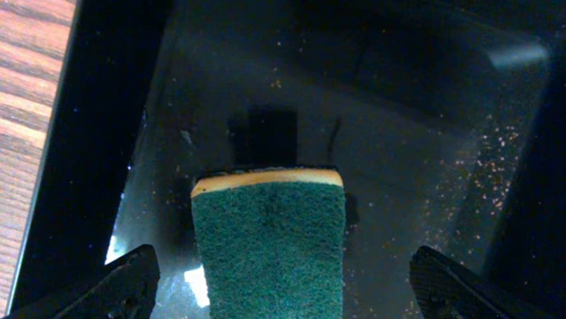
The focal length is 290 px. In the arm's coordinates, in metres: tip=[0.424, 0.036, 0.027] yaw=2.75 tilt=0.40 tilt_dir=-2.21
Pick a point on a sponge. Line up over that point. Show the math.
Sponge: pixel (269, 239)
Going straight down, the gripper lands at: (281, 260)
Error right in the picture ≈ -0.004 m
Error up in the picture ≈ 0.008 m
Picture right, in the arm's axes = (cos(yaw), sin(yaw)) = (cos(2.75), sin(2.75)) = (-0.924, 0.382)
Picture up, in the arm's axes = (-sin(yaw), cos(yaw)) = (-0.382, -0.924)
Move = error right × picture right + error up × picture up = -0.004 × (-0.924, 0.382) + 0.008 × (-0.382, -0.924) = (0.001, -0.009) m
Goal = tip + move = (0.424, 0.036) + (0.001, -0.009) = (0.425, 0.027) m
Length of the move = √(0.001² + (-0.009)²) = 0.009 m
Lined up before moving (within 0.02 m)? 0.009 < 0.02, so yes
